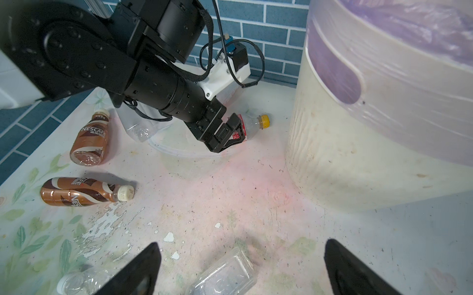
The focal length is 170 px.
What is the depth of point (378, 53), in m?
0.100
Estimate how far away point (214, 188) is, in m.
0.381
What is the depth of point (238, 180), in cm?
38.5
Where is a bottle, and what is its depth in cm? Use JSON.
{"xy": [73, 192], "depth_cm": 34.3}
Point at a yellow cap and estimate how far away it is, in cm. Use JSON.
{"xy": [265, 118], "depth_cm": 40.6}
